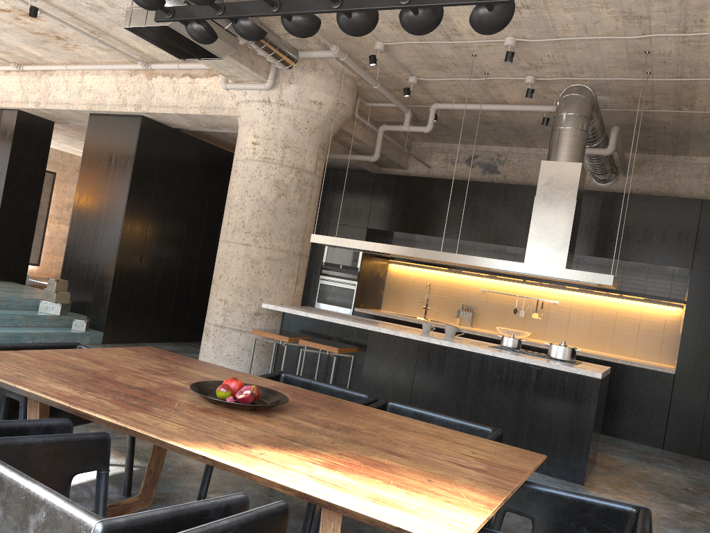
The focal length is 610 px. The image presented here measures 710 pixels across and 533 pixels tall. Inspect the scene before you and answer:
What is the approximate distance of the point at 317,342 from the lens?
6.09 meters

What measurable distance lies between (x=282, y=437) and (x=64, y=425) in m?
0.79

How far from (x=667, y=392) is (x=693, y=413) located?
0.35 meters

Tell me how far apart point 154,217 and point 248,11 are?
19.9ft

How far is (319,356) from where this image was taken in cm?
647

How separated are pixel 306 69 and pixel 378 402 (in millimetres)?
4420

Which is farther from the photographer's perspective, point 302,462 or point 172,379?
point 172,379

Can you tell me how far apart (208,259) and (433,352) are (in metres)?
4.89

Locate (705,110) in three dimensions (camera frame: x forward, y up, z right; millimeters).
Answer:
(6588, 1675, 3755)

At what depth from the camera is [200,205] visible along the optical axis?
922cm

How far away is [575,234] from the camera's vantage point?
19.2 ft

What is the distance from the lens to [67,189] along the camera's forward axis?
1693 centimetres

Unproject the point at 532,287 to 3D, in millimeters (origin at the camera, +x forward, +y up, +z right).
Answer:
(9136, -314, 2643)

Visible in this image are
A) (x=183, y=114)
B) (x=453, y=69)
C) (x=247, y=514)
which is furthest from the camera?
(x=183, y=114)

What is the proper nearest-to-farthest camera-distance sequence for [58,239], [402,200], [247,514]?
[247,514] < [402,200] < [58,239]

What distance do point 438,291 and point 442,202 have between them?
64.4 inches

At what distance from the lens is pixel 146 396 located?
8.34 feet

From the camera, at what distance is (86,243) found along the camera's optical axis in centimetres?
826

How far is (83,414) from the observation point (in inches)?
87.0

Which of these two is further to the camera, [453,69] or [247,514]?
[453,69]

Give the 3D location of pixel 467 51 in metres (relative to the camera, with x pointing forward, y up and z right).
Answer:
(6.10, 2.13, 1.12)

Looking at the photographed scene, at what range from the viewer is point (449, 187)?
8795 millimetres

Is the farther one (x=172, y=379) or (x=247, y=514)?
(x=172, y=379)
